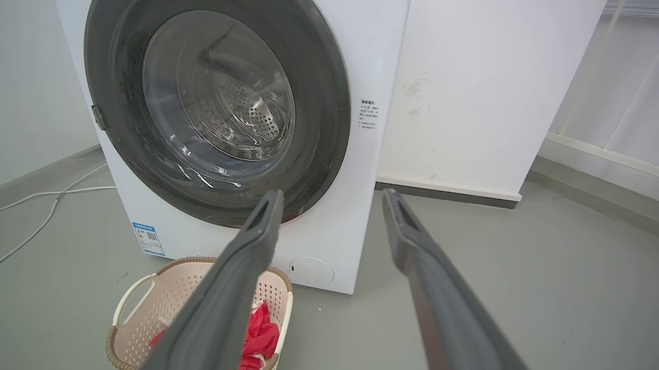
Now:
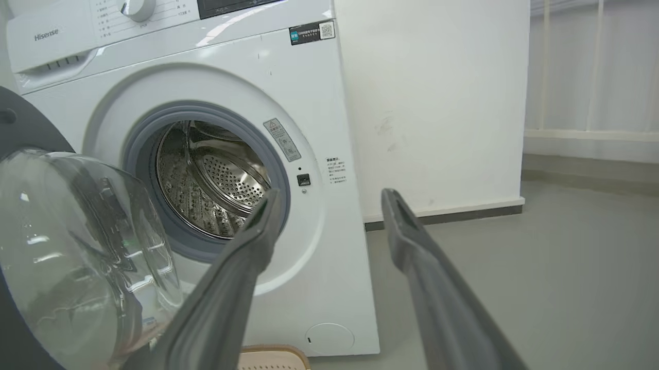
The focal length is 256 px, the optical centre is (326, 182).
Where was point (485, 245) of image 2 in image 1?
[471, 228]
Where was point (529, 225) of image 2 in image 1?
[517, 221]
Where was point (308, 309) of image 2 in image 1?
[300, 242]
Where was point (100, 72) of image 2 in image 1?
out of view
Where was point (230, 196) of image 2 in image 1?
[240, 119]
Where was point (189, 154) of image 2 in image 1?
[207, 63]
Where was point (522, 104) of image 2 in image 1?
[557, 103]
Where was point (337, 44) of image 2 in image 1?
out of view
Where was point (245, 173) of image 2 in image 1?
[260, 100]
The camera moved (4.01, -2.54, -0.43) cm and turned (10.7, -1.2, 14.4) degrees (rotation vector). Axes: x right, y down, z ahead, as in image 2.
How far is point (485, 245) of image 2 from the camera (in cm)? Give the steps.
In image 1: (471, 228)
Lens distortion: small
Corrected for the turn = (471, 228) rotated by (-10.7, 1.2, -14.4) degrees = (497, 239)
Shift in x = 497 - 485 = 12 px
Pixels from centre = 497 - 326 = 171 px
Depth = (focal length * move right - pixels from centre * move ahead) / shift = (256 * 4.01 - 171 * (-0.43)) / 12 = (1026.56 - (-73.53)) / 12 = 1100.09 / 12 = 91.7 cm
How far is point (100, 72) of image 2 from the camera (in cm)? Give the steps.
In image 1: out of view, so can't triangulate
Estimated depth ~ 41.7 cm
